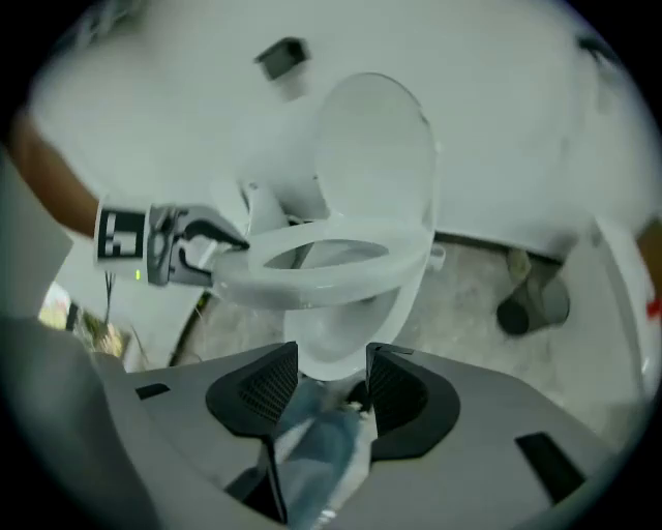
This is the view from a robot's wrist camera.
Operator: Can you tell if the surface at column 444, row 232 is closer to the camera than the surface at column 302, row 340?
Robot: Nope.
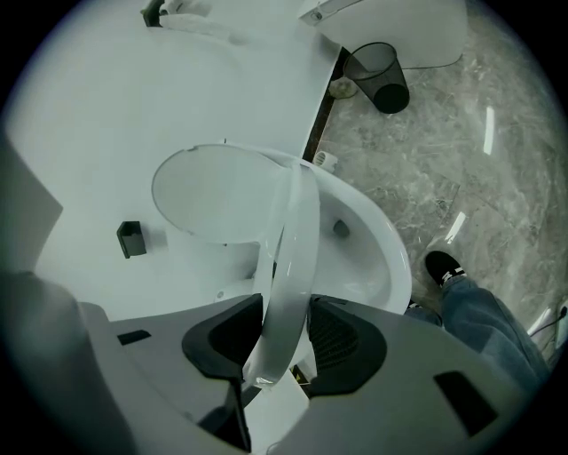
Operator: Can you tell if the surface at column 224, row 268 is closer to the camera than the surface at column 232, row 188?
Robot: Nope.
